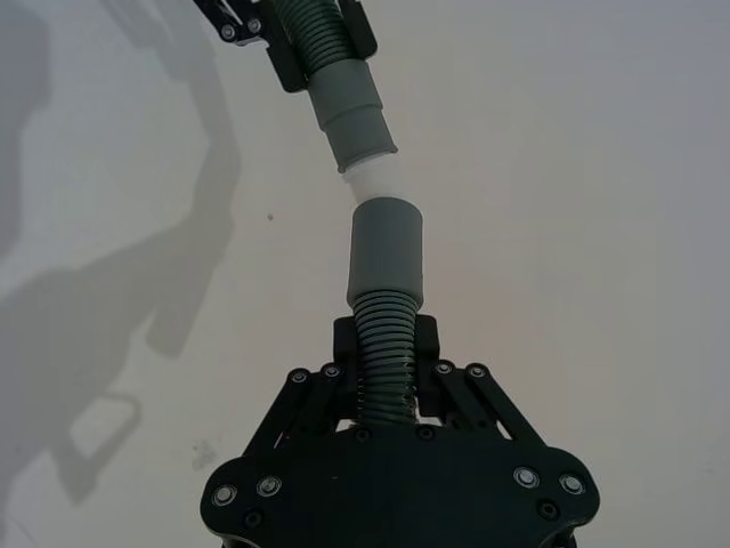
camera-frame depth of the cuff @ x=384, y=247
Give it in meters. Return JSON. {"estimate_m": 0.169}
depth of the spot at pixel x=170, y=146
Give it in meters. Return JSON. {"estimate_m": 0.277}
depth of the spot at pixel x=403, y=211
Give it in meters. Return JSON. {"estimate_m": 0.174}
